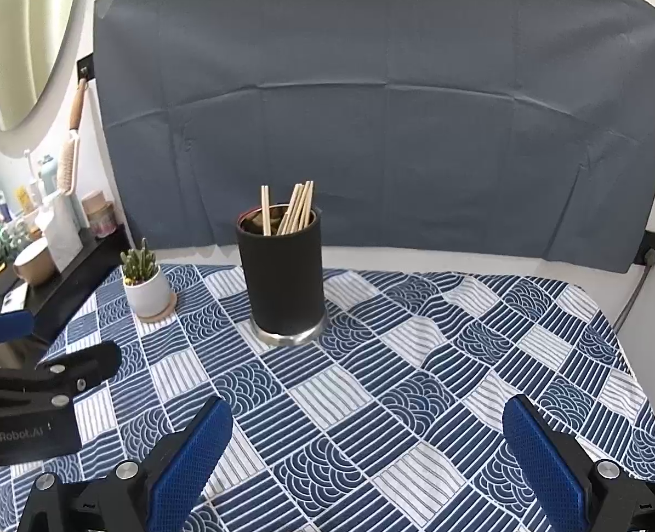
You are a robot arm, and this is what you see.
> Based on this photo, what's the distance between pixel (386, 118) and pixel (473, 196)?
Options: 123 millimeters | 206 millimeters | 74 millimeters
206 millimeters
> camera to pixel (246, 48) distance pls
Options: 144 millimeters | 467 millimeters | 259 millimeters | 842 millimeters
467 millimeters
> Work out whether pixel (139, 247) or pixel (199, 35) is the more distant one.
Options: pixel (139, 247) | pixel (199, 35)
pixel (139, 247)
